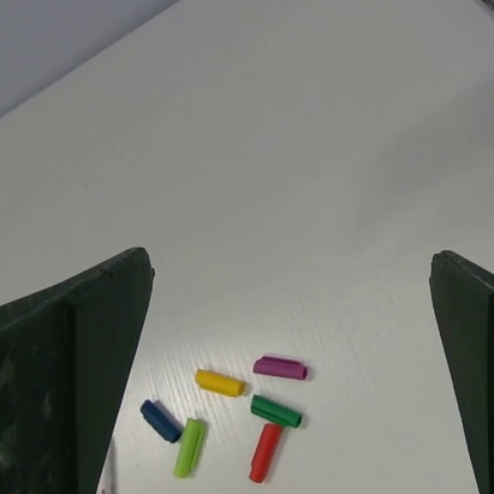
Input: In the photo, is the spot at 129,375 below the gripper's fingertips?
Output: Yes.
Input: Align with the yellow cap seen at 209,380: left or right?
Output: Left.
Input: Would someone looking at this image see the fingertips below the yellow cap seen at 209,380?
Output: No.
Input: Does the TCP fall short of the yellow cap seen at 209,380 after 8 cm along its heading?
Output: No.
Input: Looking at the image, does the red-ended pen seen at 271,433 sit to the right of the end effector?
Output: No.
